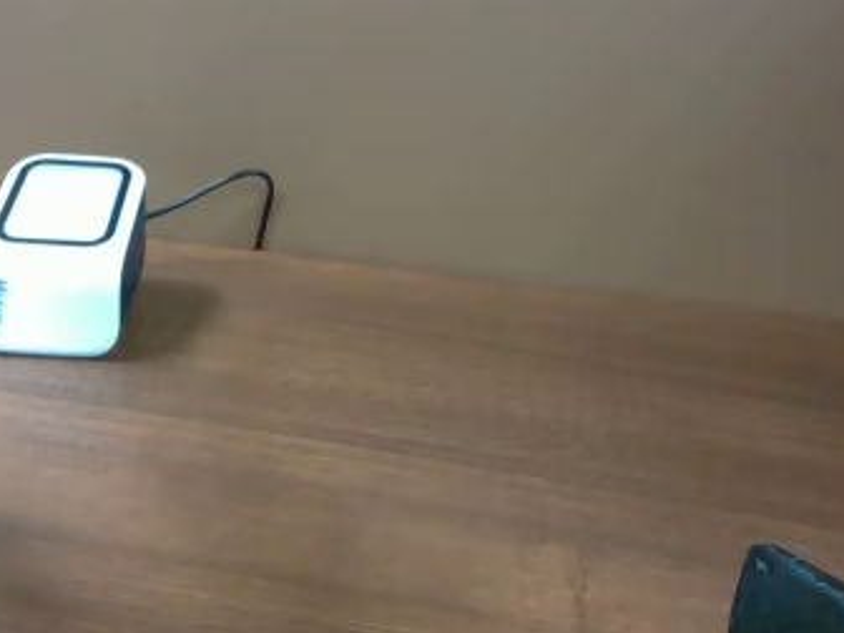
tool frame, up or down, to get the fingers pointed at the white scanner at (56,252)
down

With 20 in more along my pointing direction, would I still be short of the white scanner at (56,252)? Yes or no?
no

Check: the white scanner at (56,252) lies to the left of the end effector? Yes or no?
yes

